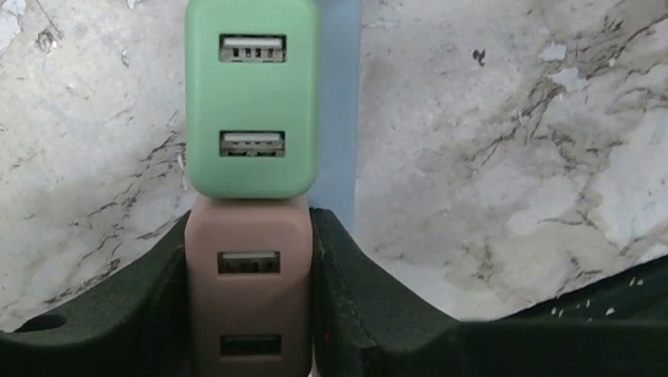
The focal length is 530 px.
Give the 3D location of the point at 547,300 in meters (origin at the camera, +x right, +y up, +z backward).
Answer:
(0.076, -0.040, -0.202)

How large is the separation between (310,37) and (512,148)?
0.110 metres

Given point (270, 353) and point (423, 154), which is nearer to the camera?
point (270, 353)

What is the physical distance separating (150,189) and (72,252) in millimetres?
35

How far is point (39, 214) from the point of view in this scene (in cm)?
16.9

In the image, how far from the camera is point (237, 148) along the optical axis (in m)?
0.101

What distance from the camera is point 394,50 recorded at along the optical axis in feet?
0.565

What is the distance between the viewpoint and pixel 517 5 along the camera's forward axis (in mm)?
174

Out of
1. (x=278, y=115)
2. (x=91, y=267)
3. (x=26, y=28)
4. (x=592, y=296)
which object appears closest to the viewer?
(x=278, y=115)

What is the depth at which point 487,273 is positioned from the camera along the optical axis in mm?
196

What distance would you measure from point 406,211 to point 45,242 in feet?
0.402

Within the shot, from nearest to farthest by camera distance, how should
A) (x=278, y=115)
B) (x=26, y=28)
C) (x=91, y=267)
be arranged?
(x=278, y=115) < (x=26, y=28) < (x=91, y=267)

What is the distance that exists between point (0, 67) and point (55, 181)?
4.0 centimetres

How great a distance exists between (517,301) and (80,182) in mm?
158

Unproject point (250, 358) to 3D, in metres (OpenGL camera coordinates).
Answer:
(-0.018, -0.035, -0.111)

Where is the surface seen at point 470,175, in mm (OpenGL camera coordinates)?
(46, 5, -186)

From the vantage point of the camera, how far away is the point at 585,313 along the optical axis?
0.205 metres

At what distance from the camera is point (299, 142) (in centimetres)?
10.2

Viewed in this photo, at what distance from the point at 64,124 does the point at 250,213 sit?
0.312ft

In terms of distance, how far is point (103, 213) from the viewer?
0.172 meters

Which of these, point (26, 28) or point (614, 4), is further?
point (614, 4)

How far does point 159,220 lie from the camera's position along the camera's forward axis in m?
0.175

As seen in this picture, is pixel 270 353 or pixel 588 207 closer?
pixel 270 353
